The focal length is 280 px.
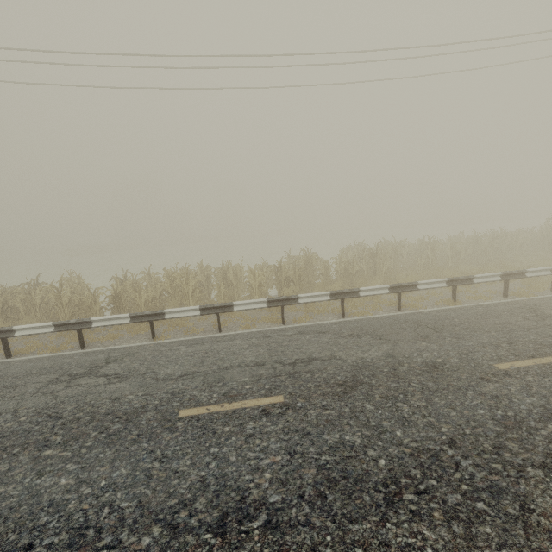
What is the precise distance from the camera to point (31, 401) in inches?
209

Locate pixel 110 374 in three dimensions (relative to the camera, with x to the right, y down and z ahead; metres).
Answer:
(-3.67, 2.19, 6.13)

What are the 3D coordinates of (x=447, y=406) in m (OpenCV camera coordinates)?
(2.66, 2.03, 4.29)

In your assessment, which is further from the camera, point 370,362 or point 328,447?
point 370,362

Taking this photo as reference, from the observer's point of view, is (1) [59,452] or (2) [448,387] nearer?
(1) [59,452]

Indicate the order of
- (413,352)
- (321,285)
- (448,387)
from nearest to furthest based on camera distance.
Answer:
(448,387), (413,352), (321,285)

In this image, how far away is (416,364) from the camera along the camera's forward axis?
5535 mm

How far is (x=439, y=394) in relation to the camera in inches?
180

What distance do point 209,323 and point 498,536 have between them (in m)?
8.36

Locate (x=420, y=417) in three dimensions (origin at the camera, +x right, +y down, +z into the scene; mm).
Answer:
(2157, 2106, 4121)

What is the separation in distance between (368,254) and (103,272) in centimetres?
2917

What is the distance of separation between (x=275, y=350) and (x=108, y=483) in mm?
3939

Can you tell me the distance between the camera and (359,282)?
12.3 meters

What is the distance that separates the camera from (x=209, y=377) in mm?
5672

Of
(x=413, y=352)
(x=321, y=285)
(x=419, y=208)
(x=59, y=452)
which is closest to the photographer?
(x=59, y=452)

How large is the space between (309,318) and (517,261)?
13912 mm

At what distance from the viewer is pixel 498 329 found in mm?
6816

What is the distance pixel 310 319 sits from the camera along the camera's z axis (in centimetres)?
927

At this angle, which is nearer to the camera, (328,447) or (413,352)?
(328,447)

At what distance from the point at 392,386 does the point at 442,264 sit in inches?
569

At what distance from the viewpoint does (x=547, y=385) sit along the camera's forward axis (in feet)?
15.1
